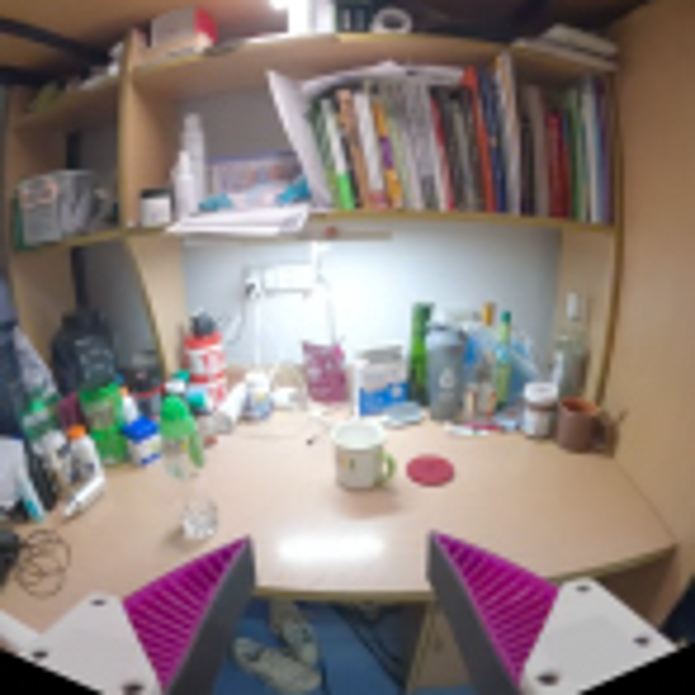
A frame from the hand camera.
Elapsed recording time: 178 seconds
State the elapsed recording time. The elapsed recording time is 178 seconds.
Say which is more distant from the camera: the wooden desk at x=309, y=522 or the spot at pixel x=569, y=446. spot at pixel x=569, y=446
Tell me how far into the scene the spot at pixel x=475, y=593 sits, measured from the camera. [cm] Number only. 10.3
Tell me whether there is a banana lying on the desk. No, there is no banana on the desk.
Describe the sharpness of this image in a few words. Blurry, with little fine detail.
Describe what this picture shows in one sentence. A cluttered wooden desk with mugs, bottles and other items sits beneath a shelf of books, with two gripper fingers with magenta ribbed inserts in the foreground.
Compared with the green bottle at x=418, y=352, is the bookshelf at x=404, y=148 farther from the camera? no
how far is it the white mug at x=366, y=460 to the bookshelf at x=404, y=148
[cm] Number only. 56.4
